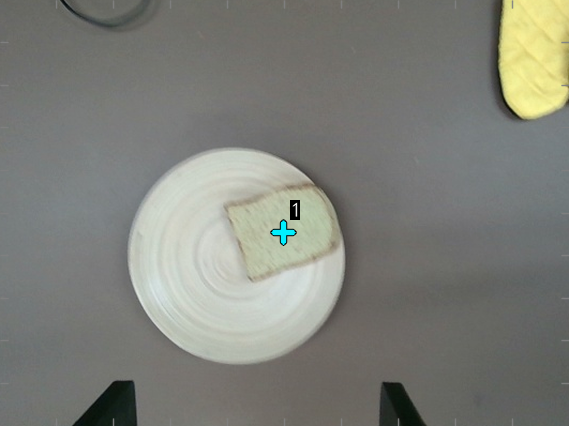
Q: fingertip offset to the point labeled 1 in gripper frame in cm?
Right: 0.9 cm / up: 4.9 cm / forward: 41.5 cm.
